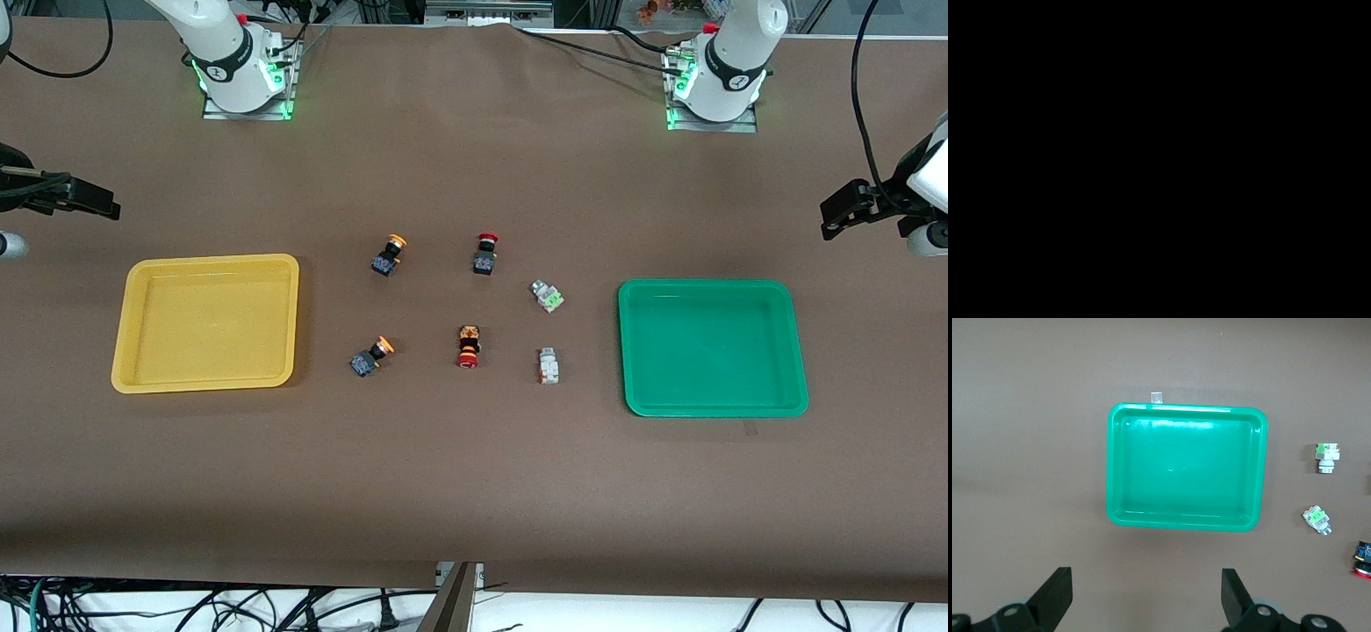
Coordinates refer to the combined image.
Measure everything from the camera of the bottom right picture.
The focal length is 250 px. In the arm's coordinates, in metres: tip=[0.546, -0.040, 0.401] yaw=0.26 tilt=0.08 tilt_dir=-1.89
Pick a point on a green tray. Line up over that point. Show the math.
Green tray: pixel (1180, 409)
Going straight down, the gripper lands at: (1167, 477)
Offset right in the picture: about 0.031 m
Offset up in the picture: about 0.144 m
Picture right, in the arm's axes = (cos(yaw), sin(yaw)) = (cos(0.26), sin(0.26)) = (0.966, 0.257)
Picture up, in the arm's axes = (-sin(yaw), cos(yaw)) = (-0.257, 0.966)
Move = offset right * picture right + offset up * picture up = 0.031 * (0.966, 0.257) + 0.144 * (-0.257, 0.966) = (-0.007, 0.147) m
Target = tip + move = (0.546, -0.040) + (-0.007, 0.147) = (0.539, 0.107) m
Distance to move = sqrt((-0.007)^2 + 0.147^2) = 0.147 m
Lined up already (within 0.02 m)? 0.147 >= 0.02, so no
